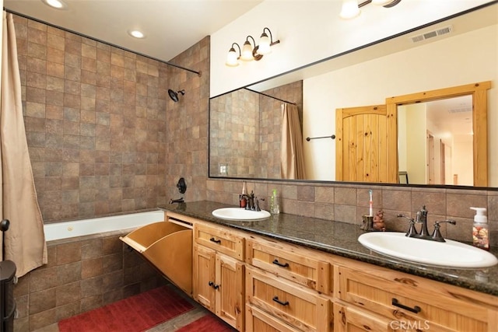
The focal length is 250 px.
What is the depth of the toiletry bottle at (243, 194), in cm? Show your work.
Edges: (243, 181), (243, 208)
Actual span ≈ 23.9 cm
Span in pixels = 208 - 181 = 27 px
Distance from the camera = focal length · actual span / span in pixels = 250 · 23.9 / 27 = 221.3 cm
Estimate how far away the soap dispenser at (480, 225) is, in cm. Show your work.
Edges: (478, 207), (482, 248)
Actual span ≈ 18.7 cm
Span in pixels = √((482 - 478)² + (248 - 207)²) = 41 px
Distance from the camera = focal length · actual span / span in pixels = 250 · 18.7 / 41 = 114.0 cm
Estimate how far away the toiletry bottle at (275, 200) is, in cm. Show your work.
Edges: (274, 189), (275, 214)
Actual span ≈ 20.5 cm
Span in pixels = √((275 - 274)² + (214 - 189)²) = 25 px
Distance from the camera = focal length · actual span / span in pixels = 250 · 20.5 / 25 = 205.0 cm
